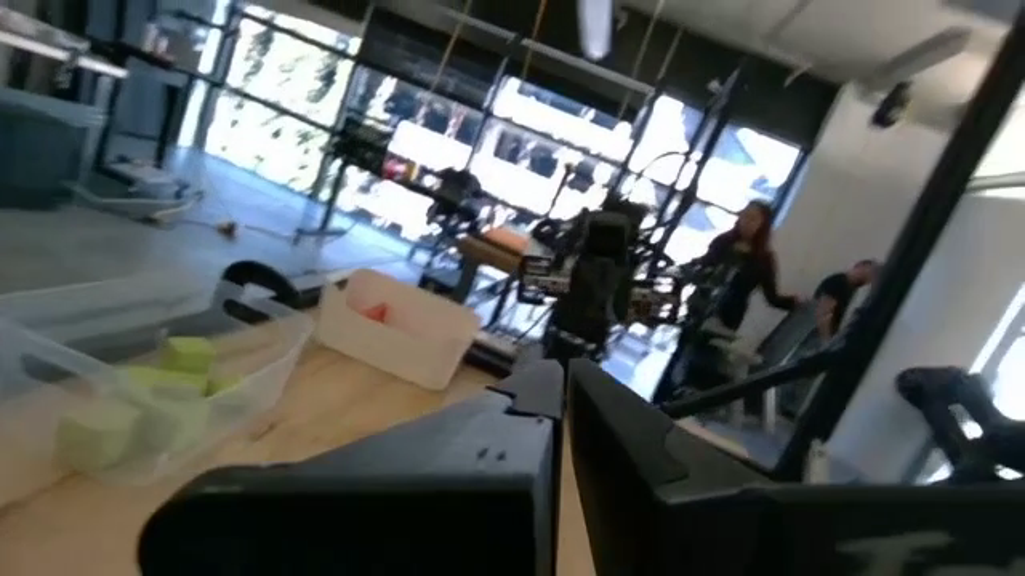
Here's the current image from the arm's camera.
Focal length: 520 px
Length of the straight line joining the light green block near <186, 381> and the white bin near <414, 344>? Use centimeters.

25

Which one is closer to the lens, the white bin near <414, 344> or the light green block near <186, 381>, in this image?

light green block

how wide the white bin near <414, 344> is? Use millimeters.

184

